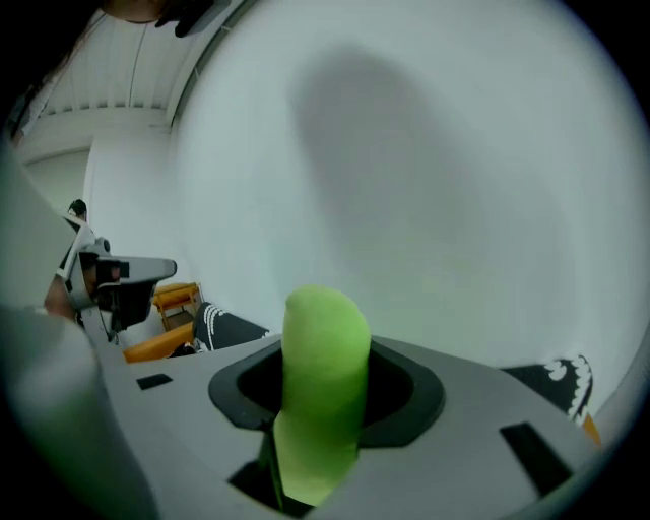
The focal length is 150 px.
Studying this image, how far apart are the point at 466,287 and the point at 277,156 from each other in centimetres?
43.4

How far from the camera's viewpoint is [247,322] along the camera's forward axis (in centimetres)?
51.3

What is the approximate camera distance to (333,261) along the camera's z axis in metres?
0.28

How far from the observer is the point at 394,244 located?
21.5 cm

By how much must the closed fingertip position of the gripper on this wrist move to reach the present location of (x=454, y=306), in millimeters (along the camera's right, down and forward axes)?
(193, 12, 72)

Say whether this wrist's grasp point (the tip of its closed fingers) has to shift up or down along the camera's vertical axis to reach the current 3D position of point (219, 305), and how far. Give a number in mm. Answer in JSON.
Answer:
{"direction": "down", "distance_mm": 181}

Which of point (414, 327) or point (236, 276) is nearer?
point (414, 327)

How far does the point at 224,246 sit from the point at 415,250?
2.082ft

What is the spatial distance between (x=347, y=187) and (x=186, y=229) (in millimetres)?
1302

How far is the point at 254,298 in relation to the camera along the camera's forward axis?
476mm

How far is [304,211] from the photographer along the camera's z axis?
29.6cm

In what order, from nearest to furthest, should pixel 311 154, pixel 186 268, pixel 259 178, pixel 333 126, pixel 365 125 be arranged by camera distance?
1. pixel 365 125
2. pixel 333 126
3. pixel 311 154
4. pixel 259 178
5. pixel 186 268

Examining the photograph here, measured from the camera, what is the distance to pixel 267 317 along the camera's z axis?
449 millimetres

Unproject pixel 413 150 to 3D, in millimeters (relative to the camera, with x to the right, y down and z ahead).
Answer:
(123, -153, 169)

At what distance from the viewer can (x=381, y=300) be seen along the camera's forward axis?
0.24 m

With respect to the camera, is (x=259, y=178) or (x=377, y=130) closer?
(x=377, y=130)

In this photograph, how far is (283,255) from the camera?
35.4 cm

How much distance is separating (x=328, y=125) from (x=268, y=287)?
1.345 feet

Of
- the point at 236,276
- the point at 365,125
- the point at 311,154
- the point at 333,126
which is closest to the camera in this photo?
the point at 365,125

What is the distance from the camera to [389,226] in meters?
0.21

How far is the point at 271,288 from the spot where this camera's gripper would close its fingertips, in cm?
33.5

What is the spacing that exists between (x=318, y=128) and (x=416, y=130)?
0.17 metres

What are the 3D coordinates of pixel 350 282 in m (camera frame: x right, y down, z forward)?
(0.045, 0.039, 0.269)

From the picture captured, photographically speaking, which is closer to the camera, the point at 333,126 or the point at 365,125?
the point at 365,125

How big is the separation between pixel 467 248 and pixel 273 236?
0.38m

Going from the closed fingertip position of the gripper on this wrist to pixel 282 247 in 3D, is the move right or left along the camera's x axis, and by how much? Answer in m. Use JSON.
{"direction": "left", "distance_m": 0.092}

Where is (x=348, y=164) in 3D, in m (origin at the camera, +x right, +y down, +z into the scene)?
(0.039, -0.159, 0.226)
